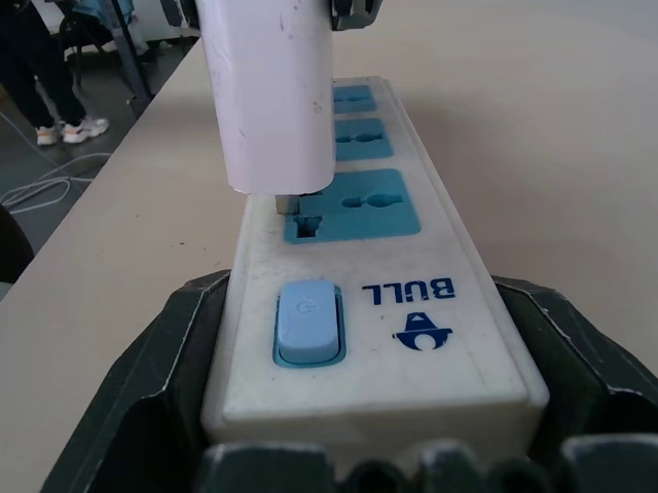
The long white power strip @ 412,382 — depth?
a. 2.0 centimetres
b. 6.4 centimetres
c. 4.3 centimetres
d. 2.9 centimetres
b.
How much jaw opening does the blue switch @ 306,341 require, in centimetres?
1.1 centimetres
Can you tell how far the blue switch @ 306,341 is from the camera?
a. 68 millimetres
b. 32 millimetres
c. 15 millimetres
a.
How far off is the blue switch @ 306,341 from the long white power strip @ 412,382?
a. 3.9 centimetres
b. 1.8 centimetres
b.
